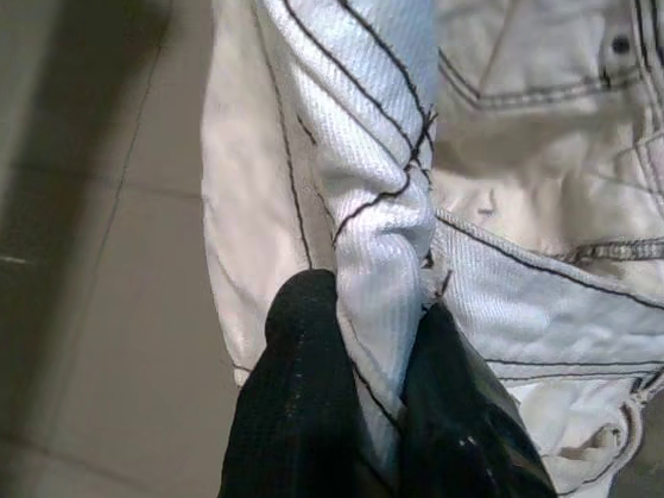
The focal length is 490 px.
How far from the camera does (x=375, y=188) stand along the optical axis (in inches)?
2.55

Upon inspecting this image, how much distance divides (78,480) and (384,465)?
3.416ft

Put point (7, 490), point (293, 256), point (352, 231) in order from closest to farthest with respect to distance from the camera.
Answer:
point (352, 231) → point (293, 256) → point (7, 490)

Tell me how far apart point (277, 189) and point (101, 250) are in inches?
35.91

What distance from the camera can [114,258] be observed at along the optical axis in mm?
919

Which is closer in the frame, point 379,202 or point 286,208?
point 379,202

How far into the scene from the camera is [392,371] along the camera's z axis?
0.064 meters

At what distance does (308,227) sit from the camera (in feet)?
0.385

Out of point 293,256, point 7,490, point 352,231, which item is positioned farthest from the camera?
point 7,490

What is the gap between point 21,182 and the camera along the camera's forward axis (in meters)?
0.981

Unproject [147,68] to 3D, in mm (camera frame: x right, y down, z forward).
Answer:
(-372, -363, 952)

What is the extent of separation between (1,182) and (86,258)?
0.909ft

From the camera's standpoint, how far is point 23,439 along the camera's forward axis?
0.906m

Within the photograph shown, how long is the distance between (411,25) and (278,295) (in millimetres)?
44

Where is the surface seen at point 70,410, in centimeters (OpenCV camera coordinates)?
(-50.7, 31.4, 89.9)

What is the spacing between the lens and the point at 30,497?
890 mm

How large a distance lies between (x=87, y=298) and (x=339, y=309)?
98.4 centimetres

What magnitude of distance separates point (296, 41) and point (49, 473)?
3.579ft

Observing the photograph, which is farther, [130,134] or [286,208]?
[130,134]

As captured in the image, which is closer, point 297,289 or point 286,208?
point 297,289

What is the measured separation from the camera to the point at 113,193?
0.937m

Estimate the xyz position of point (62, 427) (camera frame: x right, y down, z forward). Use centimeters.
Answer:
(-52.3, 34.6, 89.8)

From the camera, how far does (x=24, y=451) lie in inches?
35.55
